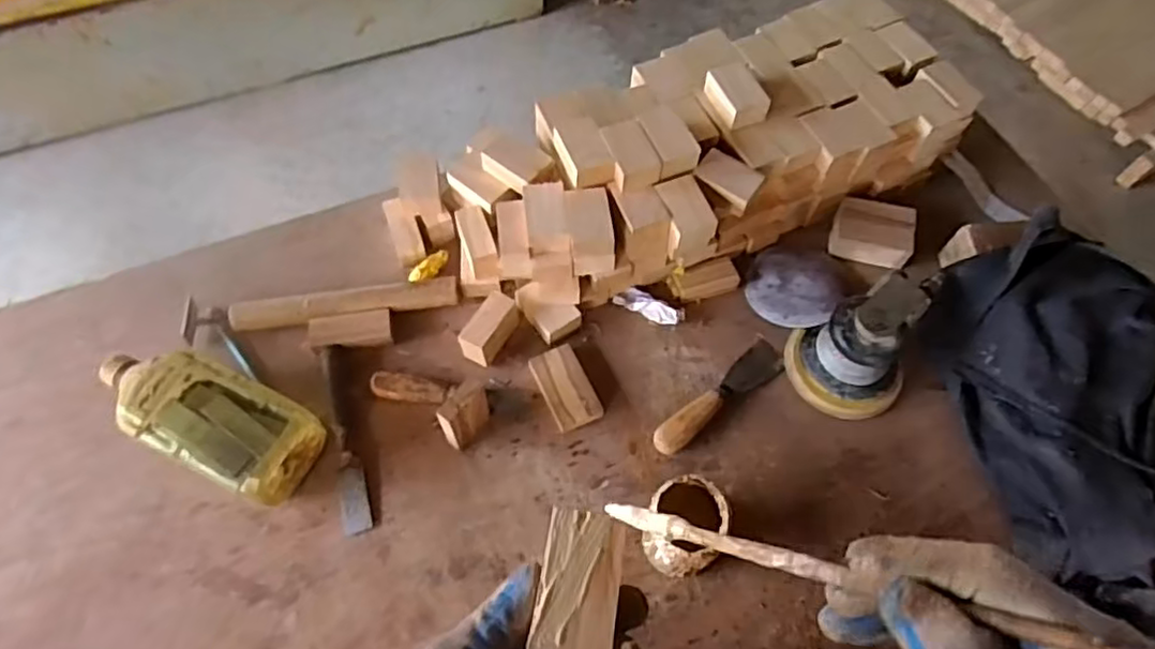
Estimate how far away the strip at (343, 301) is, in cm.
71.7
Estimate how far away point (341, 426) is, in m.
0.660
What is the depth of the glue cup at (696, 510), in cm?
59.0
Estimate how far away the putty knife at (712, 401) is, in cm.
69.1
